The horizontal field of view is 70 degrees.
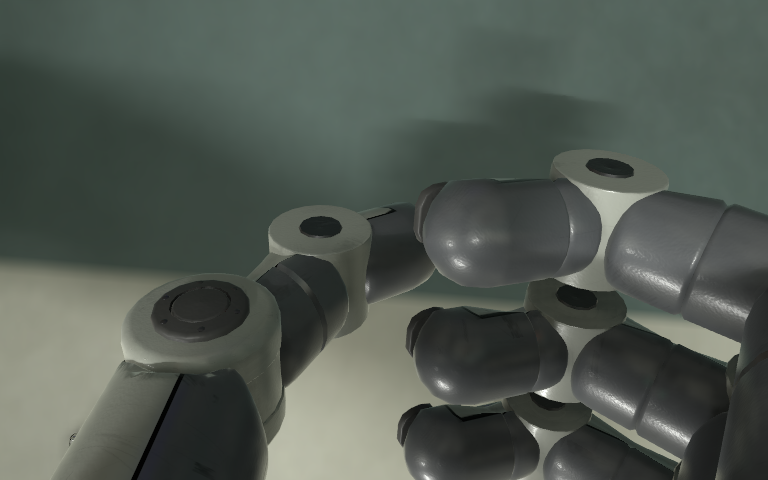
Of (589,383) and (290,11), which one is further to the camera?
(290,11)

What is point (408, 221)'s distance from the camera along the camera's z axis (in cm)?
14.5

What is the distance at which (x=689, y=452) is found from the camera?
0.313 feet

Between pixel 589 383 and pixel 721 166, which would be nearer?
pixel 589 383

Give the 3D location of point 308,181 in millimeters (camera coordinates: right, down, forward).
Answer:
(-52, -41, 380)

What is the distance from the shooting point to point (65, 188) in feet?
1.166

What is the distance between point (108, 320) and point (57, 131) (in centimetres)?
12.7

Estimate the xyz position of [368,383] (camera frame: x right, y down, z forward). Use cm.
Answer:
(-1.1, 10.2, 38.9)

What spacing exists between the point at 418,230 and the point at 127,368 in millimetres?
57

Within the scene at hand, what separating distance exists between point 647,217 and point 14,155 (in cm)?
38.4

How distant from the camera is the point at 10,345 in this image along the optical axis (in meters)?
0.352

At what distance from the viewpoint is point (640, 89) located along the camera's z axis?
1.374ft

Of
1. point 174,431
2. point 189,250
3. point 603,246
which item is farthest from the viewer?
point 189,250

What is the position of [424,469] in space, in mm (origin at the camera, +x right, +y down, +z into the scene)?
(9, 52, 125)

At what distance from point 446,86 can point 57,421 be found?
1.139ft

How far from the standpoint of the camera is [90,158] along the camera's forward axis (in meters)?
0.358

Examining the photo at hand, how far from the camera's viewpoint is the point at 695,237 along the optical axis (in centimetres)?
8.9

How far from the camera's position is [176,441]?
0.255ft

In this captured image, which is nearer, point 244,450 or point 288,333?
point 244,450

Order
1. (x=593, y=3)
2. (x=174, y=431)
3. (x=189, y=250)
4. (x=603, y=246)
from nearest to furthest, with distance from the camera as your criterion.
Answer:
(x=174, y=431) < (x=603, y=246) < (x=189, y=250) < (x=593, y=3)

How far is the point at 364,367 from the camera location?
1.274 ft

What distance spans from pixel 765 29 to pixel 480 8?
0.776 ft

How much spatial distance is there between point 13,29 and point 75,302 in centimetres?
17.9
